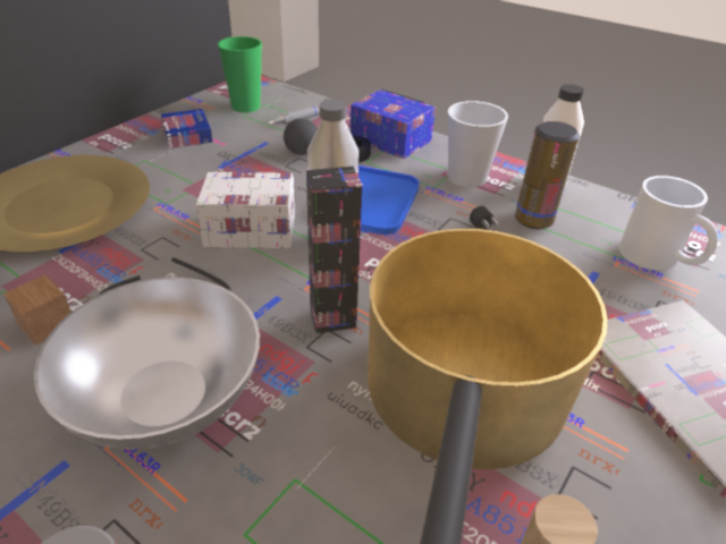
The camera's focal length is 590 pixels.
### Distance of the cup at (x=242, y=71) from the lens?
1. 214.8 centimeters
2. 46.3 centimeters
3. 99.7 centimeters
3

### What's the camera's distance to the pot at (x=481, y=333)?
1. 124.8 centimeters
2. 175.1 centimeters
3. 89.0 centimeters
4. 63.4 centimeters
4

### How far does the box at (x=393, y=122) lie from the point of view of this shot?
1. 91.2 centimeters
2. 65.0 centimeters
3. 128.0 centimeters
1

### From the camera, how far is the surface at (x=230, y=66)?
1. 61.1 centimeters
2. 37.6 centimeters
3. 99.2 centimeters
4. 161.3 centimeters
3

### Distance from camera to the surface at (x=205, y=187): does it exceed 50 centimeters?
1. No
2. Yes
2

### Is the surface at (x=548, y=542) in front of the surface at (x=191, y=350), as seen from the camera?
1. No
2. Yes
2

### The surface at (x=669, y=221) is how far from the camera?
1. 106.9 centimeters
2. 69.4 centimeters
2

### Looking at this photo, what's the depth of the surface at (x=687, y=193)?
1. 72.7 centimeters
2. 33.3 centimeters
1

